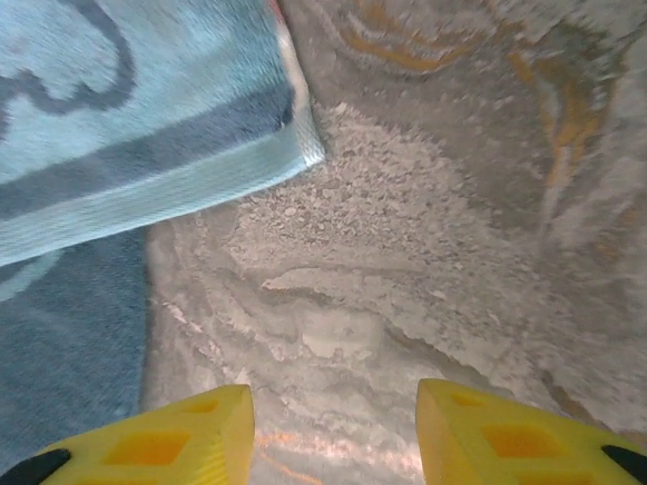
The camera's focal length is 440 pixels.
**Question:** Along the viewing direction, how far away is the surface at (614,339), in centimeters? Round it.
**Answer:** Estimated at 10 cm.

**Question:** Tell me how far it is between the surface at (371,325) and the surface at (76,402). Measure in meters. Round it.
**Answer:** roughly 0.11 m

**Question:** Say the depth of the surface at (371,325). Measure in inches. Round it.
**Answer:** About 5 in.

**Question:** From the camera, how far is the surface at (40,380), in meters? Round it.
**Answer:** That's 0.15 m.

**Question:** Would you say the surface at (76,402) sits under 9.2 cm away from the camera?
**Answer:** no

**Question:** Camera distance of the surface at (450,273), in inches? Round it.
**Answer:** I'd estimate 5 in.

